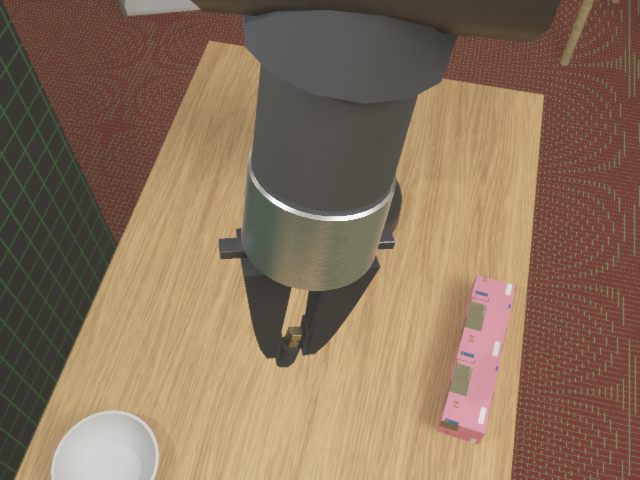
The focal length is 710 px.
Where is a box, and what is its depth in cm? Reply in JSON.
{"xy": [476, 360], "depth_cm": 76.0}
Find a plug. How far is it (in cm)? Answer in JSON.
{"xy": [290, 347], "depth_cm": 43.5}
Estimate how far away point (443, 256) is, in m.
0.88
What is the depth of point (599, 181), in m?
2.08
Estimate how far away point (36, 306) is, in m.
1.41
